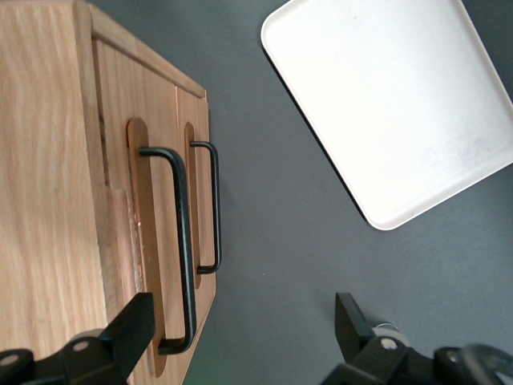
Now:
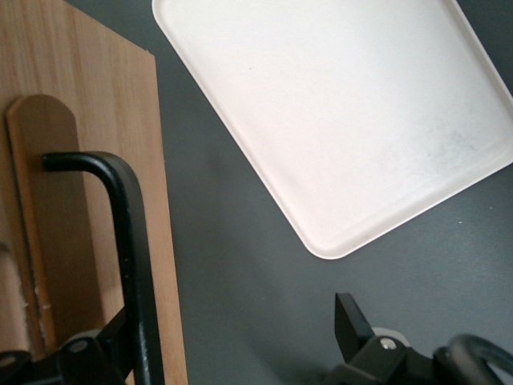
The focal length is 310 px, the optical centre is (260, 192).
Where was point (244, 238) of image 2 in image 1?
[320, 215]
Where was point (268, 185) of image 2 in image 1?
[341, 174]
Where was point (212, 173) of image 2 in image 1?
[298, 164]
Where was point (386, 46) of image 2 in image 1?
[433, 75]
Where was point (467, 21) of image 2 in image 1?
[489, 61]
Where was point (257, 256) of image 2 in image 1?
[329, 228]
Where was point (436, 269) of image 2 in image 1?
[460, 236]
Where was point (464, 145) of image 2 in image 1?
[483, 147]
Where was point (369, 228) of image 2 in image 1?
[414, 207]
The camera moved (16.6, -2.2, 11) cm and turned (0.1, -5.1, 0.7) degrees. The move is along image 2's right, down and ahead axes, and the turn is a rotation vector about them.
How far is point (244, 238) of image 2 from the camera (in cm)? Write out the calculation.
In image 1: (320, 215)
Lens distortion: small
Corrected for the turn = (320, 215) rotated by (-0.1, 5.1, -0.7) degrees = (350, 215)
Parallax in x = 350 - 244 = 106 px
Pixels from centre = 350 - 260 = 90 px
Depth = (focal length · move right - pixels from centre · move ahead) / parallax = (310 · 16.6 - 90 · 11) / 106 = (5146 - 990) / 106 = 4156 / 106 = 39.2 cm
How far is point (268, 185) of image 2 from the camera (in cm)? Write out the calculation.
In image 1: (341, 174)
Lens distortion: small
Corrected for the turn = (341, 174) rotated by (-0.1, 5.1, -0.7) degrees = (371, 173)
Parallax in x = 371 - 268 = 103 px
Pixels from centre = 371 - 260 = 111 px
Depth = (focal length · move right - pixels from centre · move ahead) / parallax = (310 · 16.6 - 111 · 11) / 103 = (5146 - 1221) / 103 = 3925 / 103 = 38.1 cm
